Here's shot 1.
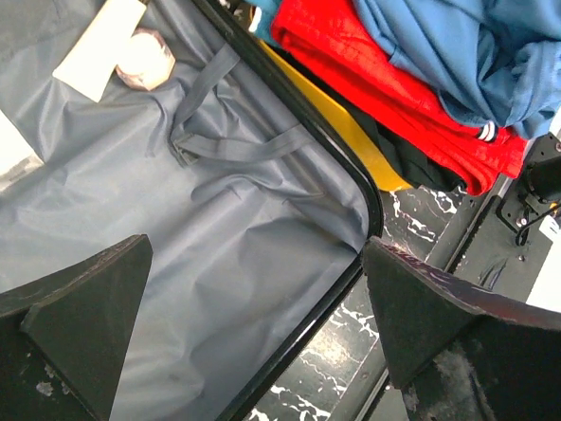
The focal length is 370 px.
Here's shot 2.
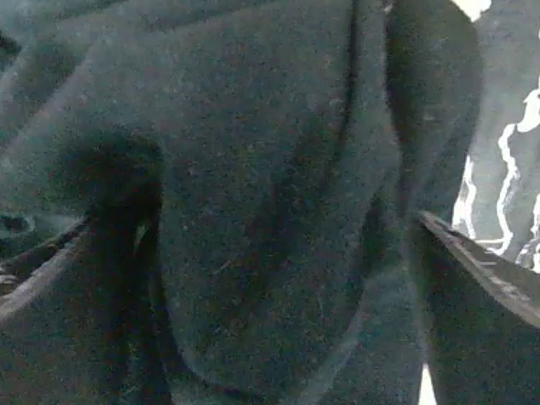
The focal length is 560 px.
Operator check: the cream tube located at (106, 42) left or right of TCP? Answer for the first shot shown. Left, that's it.
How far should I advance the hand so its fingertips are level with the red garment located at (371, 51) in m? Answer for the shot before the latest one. 0.234 m ahead.
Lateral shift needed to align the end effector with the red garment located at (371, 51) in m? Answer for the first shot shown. Something like 0.102 m right.
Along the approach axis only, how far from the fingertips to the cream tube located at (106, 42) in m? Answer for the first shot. Around 0.303 m forward.
